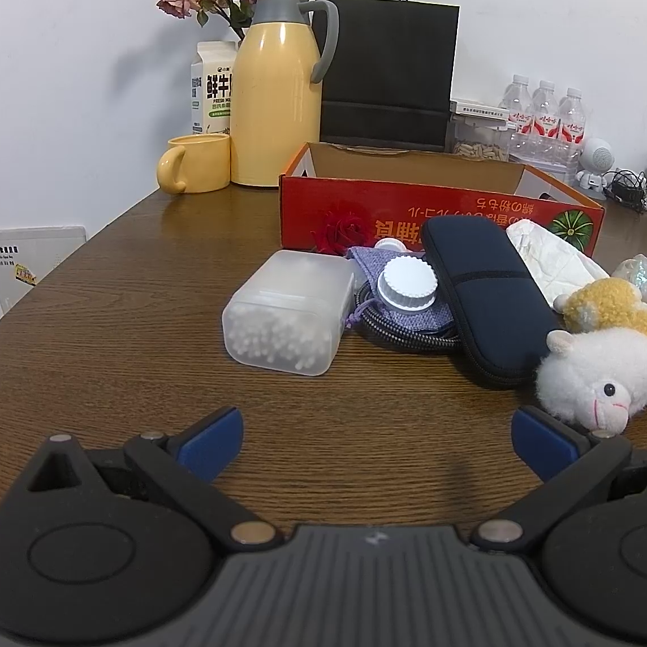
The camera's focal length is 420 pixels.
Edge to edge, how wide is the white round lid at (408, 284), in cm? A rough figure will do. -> 4
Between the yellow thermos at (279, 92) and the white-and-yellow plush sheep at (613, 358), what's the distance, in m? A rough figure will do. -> 0.53
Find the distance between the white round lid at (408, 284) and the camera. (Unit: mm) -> 278
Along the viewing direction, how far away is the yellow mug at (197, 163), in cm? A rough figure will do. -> 54
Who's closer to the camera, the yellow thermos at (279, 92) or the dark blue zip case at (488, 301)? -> dark blue zip case
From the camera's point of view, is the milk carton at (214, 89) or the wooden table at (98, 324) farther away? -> milk carton
